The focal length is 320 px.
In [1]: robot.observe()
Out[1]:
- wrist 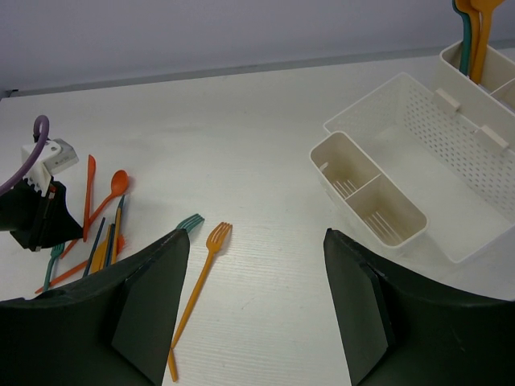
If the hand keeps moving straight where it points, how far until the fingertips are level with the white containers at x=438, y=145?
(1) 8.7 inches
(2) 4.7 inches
(1)
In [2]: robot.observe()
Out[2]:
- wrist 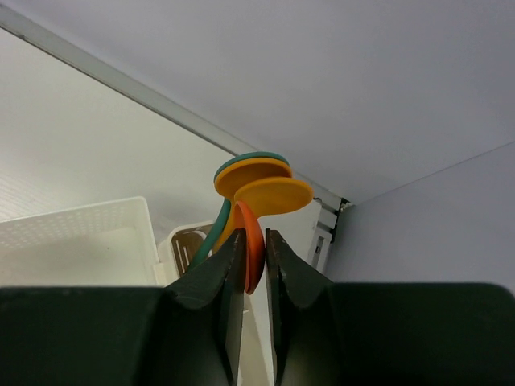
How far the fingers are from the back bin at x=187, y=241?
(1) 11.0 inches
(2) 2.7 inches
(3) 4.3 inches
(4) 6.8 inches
(2)
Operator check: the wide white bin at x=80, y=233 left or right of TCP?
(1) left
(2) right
(1)
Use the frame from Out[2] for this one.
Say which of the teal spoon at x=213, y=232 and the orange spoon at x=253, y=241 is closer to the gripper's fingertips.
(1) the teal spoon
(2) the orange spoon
(2)
